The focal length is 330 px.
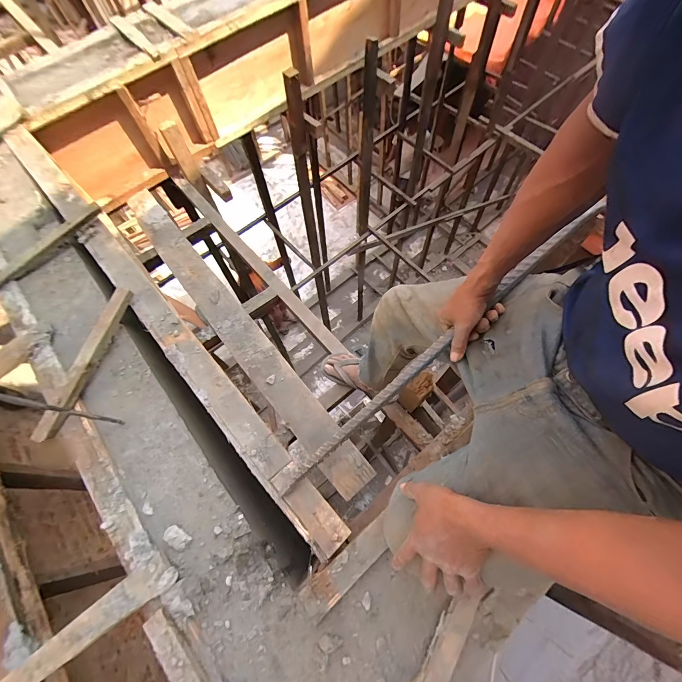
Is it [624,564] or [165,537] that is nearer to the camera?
[624,564]

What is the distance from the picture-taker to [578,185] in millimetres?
374

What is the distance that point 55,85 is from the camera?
123.1cm

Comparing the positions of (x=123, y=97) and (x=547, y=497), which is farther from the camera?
(x=123, y=97)

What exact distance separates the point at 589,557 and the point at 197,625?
1.958 ft

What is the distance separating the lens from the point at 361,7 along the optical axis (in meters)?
1.511

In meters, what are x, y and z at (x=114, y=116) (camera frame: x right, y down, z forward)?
(-0.851, -0.842, 1.240)

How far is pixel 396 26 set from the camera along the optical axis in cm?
170.4

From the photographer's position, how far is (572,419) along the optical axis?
0.393m

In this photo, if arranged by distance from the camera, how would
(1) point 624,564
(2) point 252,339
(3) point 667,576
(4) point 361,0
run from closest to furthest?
(3) point 667,576
(1) point 624,564
(2) point 252,339
(4) point 361,0

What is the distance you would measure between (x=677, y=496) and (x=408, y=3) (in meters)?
2.283

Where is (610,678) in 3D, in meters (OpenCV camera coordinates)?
(1.104, 1.382, 1.352)

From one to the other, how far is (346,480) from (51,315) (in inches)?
34.42

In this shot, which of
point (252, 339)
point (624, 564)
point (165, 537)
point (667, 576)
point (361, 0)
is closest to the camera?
point (667, 576)

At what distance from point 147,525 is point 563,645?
2.080 metres

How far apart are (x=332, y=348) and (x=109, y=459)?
2.342ft

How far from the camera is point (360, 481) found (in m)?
0.969

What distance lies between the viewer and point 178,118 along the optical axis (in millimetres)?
1384

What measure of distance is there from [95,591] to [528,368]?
5.995 feet

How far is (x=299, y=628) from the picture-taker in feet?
1.779

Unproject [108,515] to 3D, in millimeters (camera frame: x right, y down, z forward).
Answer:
(-422, 318, 601)

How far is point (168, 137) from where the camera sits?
54.01 inches
